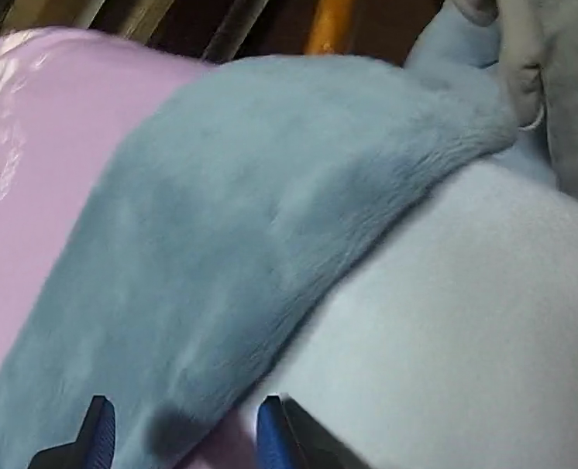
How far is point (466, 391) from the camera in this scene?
90 mm

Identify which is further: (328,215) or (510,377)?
(328,215)

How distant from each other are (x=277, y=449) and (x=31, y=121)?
0.985 ft

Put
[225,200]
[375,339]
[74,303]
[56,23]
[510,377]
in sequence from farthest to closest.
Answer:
[56,23] → [74,303] → [225,200] → [375,339] → [510,377]

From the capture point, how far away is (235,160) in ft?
0.450

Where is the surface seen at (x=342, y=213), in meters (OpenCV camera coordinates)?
(0.013, -0.005, 0.115)

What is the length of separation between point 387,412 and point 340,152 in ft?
0.204

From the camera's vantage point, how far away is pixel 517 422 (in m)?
0.082

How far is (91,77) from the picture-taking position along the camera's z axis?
252mm

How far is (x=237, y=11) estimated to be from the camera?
49.51 inches

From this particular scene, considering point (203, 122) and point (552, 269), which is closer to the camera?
point (552, 269)

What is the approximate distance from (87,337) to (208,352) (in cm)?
6.5

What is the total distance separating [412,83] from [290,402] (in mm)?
88

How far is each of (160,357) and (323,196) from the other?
0.221 feet

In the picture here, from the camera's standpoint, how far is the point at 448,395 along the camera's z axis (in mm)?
92

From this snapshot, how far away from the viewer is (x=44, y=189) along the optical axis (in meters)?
0.247

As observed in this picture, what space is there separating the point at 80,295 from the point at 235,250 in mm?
79

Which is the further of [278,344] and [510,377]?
[278,344]

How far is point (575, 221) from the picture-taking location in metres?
0.090

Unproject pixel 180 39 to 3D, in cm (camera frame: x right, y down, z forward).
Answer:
(-26.8, -53.2, 118.8)

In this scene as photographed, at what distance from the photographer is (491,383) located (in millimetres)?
88

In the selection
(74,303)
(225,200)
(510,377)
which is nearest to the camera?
(510,377)

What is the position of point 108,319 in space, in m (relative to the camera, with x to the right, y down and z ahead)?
(-0.063, 0.029, 0.156)
